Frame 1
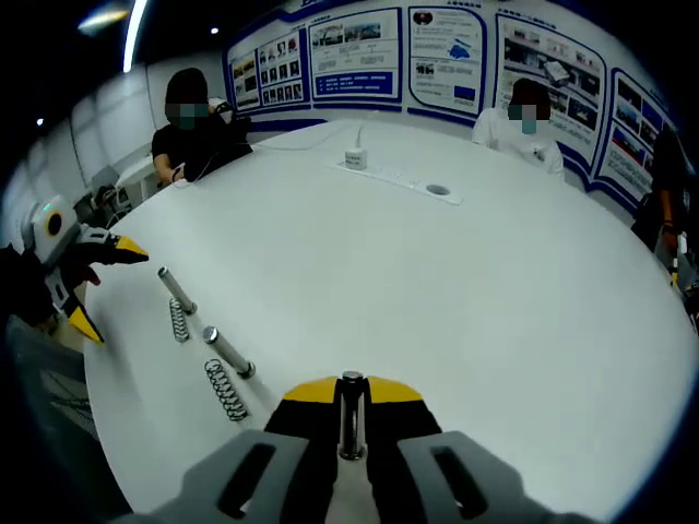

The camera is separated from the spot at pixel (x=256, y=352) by 17 centimeters.
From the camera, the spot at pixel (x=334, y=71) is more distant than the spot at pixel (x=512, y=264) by 155 centimeters.
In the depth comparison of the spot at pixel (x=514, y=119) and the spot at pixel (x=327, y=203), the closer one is the spot at pixel (x=327, y=203).
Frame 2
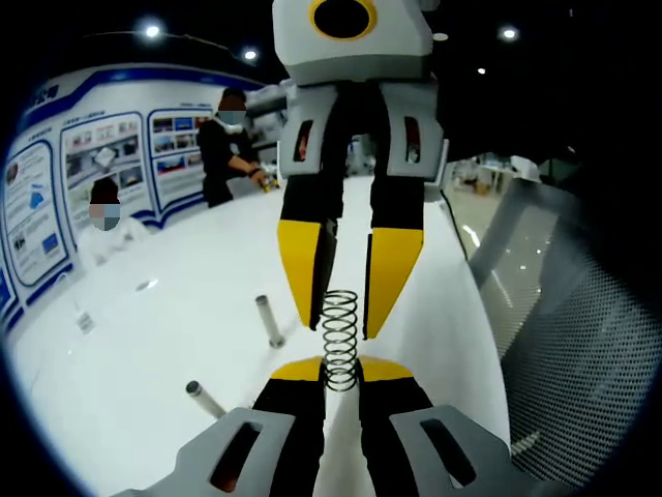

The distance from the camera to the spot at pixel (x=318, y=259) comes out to 9 centimeters.
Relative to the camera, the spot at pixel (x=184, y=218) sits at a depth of 193 centimeters.
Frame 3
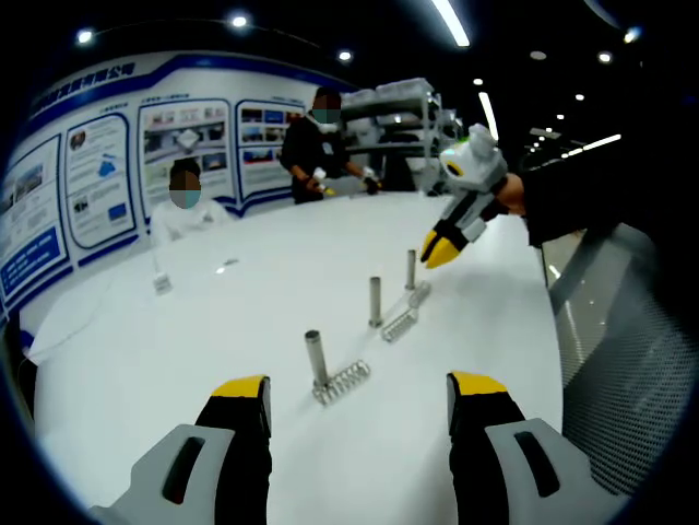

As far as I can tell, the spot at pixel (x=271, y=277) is 39 centimeters from the camera.
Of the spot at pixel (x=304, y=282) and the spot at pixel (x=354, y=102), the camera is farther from the spot at pixel (x=354, y=102).
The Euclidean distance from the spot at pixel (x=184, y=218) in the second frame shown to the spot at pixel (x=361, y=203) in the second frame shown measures 209 centimeters.
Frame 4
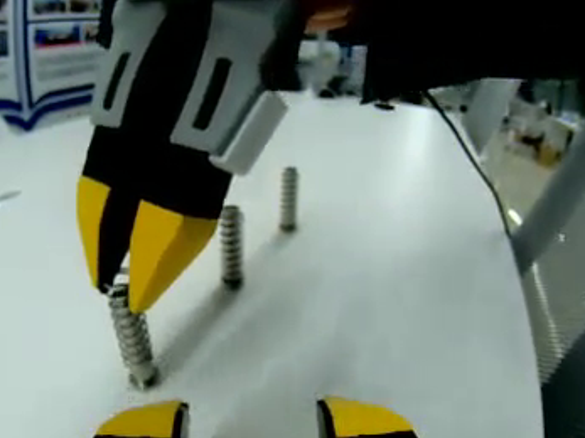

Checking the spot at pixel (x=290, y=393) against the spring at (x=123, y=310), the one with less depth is the spring at (x=123, y=310).
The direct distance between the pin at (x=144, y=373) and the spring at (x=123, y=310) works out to 4 centimeters.
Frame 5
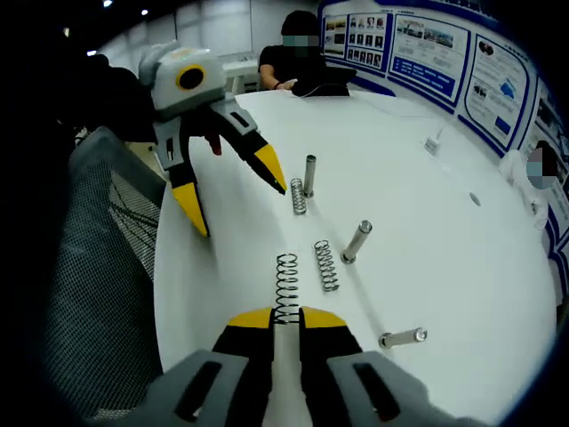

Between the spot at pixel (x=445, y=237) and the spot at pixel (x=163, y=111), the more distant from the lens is the spot at pixel (x=445, y=237).
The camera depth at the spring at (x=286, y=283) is 18 centimeters.
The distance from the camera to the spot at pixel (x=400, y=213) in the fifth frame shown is 23 centimeters.
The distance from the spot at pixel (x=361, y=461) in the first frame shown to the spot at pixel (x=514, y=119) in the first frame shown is 133 centimeters.
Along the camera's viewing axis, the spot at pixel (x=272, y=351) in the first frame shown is 17 centimeters out.
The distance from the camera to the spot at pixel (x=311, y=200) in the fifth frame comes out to 24 centimeters.
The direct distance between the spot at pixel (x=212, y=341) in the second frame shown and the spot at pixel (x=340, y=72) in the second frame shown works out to 27 centimeters.
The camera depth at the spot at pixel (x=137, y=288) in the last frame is 16 centimeters.
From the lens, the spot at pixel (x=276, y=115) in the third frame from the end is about 205 centimeters away.
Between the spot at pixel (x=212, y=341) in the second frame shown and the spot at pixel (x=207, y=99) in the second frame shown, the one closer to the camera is the spot at pixel (x=212, y=341) in the second frame shown.
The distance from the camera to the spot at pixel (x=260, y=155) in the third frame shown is 207 centimeters.
